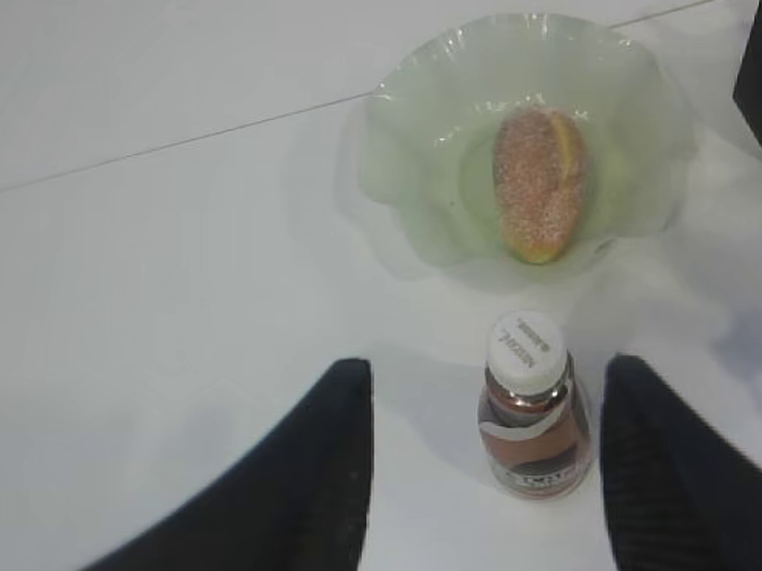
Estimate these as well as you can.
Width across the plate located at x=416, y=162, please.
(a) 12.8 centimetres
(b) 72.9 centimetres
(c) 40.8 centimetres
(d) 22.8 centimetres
d
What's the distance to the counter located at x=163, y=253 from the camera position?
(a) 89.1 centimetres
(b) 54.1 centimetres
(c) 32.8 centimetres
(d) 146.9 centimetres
b
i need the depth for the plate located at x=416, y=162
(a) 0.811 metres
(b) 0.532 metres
b
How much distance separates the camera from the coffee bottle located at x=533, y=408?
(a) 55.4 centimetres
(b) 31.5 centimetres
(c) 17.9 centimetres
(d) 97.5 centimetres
b
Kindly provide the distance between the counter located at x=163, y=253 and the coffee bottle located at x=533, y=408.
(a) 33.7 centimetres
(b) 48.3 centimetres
a
